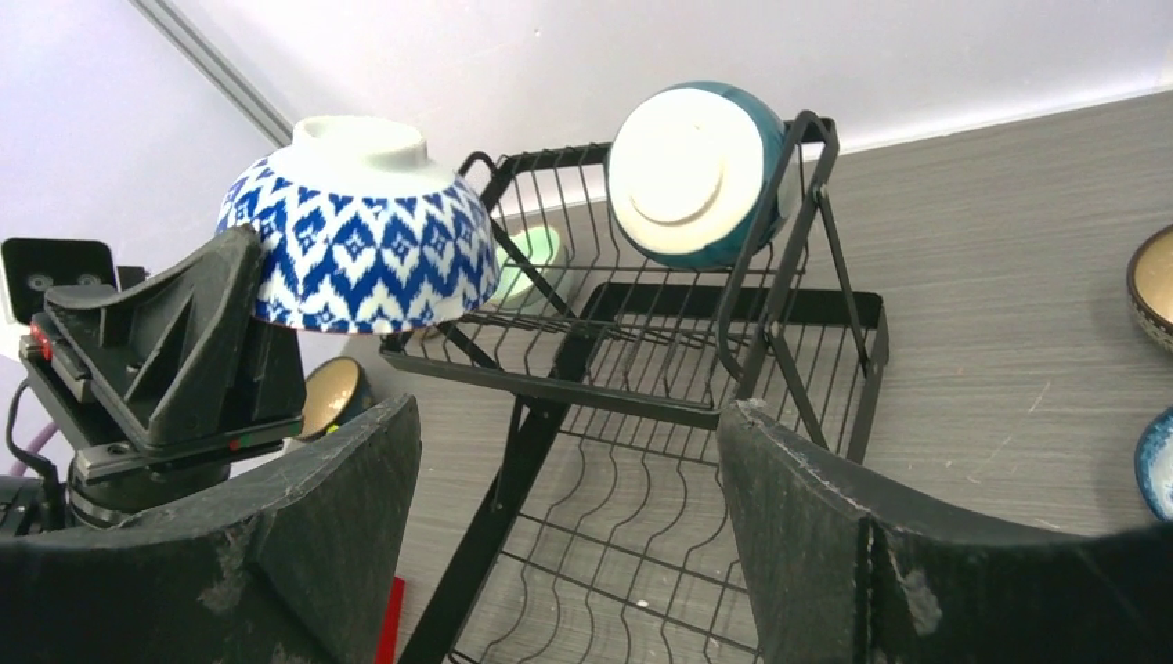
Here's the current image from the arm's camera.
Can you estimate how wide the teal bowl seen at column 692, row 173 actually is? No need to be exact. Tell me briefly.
92 millimeters wide.
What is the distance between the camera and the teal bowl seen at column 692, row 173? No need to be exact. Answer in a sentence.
The teal bowl seen at column 692, row 173 sits about 317 millimeters away.
